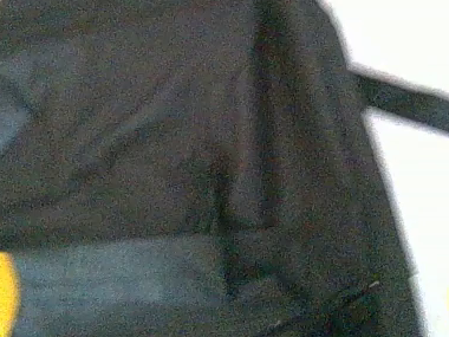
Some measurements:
After a 300 millimetres push forward along its pointing axis, is the end effector still shy of the backpack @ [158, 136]?
(A) No (B) Yes
A
For the backpack, what's the left/right correction for the gripper?
(A) 46 millimetres left (B) 46 millimetres right
A
